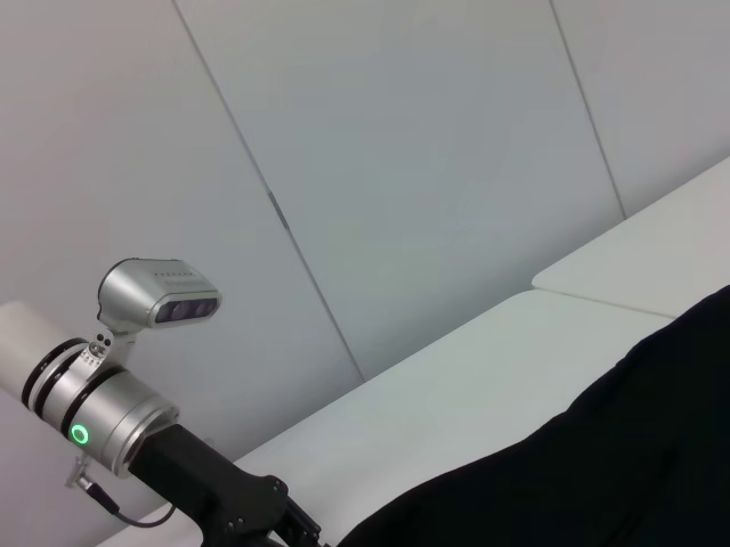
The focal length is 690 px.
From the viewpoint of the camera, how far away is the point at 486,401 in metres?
0.60

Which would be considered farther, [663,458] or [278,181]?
[278,181]

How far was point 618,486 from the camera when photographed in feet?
1.41

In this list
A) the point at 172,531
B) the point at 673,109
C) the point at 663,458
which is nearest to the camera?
the point at 663,458

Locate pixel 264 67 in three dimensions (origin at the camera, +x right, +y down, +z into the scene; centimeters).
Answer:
(-11.1, -21.6, 71.8)

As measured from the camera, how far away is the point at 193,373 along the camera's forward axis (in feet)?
2.48

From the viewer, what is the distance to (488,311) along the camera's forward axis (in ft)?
2.56

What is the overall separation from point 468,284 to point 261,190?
27.6 centimetres

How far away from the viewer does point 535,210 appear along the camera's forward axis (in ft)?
2.80

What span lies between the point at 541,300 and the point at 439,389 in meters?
0.17

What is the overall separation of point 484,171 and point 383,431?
34.9 cm

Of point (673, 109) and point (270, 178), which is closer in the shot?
point (270, 178)

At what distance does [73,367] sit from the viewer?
0.46 metres

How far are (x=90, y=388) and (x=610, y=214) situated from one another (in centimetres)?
67.0

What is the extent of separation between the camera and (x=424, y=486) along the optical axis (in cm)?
51.3

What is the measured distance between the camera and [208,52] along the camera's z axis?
0.70 meters

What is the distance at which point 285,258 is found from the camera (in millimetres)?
765

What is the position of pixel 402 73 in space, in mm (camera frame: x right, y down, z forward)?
(34, -224, 767)

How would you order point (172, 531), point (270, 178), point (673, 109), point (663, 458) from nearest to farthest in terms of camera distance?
point (663, 458) < point (172, 531) < point (270, 178) < point (673, 109)

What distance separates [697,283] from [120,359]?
493 millimetres

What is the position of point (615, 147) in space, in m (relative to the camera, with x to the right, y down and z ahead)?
(0.306, -0.161, 0.872)

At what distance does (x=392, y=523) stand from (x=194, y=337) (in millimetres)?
352
